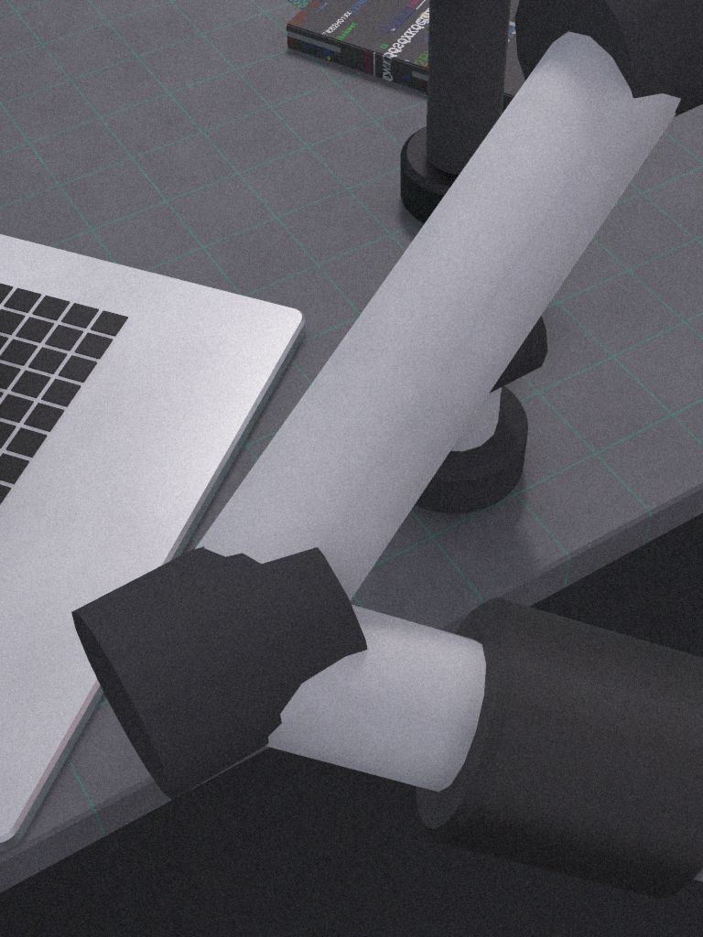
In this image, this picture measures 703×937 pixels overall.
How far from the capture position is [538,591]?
67.0cm

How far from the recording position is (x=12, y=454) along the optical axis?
697 mm

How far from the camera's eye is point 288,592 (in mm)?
346

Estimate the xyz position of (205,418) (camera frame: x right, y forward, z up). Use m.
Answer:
(-0.079, 0.710, 0.027)

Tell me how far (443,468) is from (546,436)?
0.278 ft

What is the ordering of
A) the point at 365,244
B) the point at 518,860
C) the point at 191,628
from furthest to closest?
the point at 365,244 → the point at 518,860 → the point at 191,628

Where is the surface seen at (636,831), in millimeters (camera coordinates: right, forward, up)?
(76, 352, -97)

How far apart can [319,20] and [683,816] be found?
28.36 inches

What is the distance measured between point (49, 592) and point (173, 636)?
322mm

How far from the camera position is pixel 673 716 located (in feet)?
1.171

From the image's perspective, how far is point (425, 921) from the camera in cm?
141.5

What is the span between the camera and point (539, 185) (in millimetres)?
379

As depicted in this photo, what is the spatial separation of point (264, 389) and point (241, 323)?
0.173 feet

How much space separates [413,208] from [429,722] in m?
0.518

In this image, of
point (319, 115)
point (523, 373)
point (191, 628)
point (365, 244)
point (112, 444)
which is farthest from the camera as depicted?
point (319, 115)

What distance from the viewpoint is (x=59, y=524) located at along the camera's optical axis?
667 mm

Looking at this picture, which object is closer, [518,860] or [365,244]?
[518,860]

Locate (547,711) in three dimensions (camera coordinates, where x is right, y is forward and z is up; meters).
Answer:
(0.052, 0.347, -0.064)

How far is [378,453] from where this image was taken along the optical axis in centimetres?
36.0

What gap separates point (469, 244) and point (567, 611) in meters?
1.328

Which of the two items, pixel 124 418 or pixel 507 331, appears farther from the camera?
pixel 124 418

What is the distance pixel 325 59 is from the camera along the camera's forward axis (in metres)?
0.935

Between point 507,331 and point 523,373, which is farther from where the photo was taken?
point 523,373
